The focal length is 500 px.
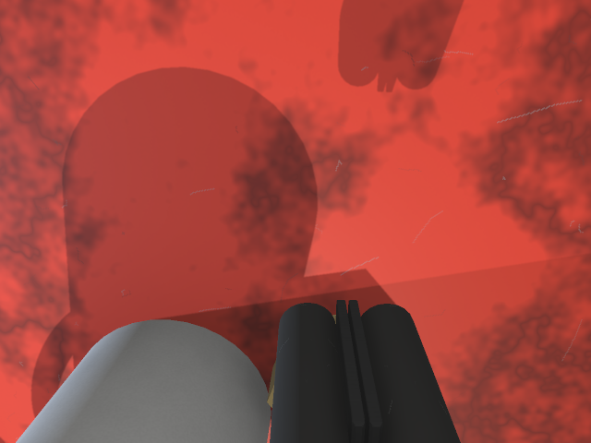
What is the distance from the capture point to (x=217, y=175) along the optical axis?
0.167m

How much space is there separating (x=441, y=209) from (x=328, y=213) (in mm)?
38

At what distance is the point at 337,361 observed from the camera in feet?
0.294

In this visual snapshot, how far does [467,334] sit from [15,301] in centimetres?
16.9

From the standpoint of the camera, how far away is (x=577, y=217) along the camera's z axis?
0.165 metres

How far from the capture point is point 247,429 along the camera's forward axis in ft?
0.534

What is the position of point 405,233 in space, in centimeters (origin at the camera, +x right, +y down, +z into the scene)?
(3.8, 0.4, 17.0)

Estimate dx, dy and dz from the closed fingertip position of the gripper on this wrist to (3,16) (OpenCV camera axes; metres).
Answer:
(-0.102, -0.092, 0.047)

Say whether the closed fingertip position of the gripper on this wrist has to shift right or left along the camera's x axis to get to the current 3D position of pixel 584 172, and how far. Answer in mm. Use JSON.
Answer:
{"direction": "right", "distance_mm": 83}

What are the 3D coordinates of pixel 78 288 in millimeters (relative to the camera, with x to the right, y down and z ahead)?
(-80, 25, 184)

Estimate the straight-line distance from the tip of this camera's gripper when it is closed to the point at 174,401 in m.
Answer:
0.066

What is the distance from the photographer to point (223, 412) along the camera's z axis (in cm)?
15.6

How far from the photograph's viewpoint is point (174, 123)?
16.3cm

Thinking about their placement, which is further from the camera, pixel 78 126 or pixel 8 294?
pixel 8 294

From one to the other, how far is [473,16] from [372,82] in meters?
0.035

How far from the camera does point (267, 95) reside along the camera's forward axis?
0.158m

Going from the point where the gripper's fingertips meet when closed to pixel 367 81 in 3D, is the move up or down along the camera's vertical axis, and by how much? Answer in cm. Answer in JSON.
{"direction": "up", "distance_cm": 7.1}

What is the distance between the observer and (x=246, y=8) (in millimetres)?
150

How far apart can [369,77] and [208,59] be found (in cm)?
5.1

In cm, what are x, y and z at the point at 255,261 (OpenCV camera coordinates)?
(-1.4, 1.4, 17.7)

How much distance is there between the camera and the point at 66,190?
0.566 feet

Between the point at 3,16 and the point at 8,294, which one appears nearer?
the point at 3,16

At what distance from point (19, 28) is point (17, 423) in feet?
0.512

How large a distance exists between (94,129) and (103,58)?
2.3cm
